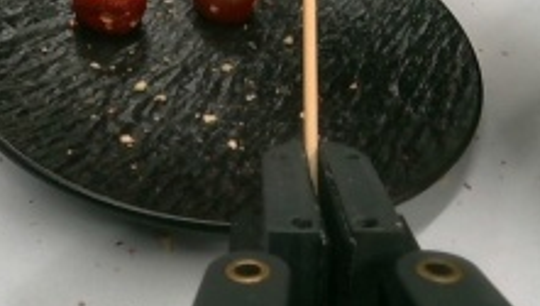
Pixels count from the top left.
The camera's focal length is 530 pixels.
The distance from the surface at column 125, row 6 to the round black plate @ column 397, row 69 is 0.11 m.
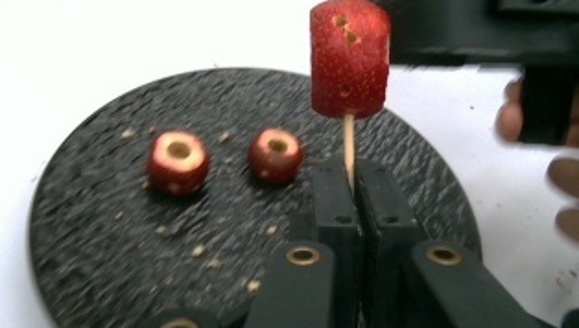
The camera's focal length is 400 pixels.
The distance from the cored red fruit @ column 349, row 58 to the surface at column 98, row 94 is 0.22 m.
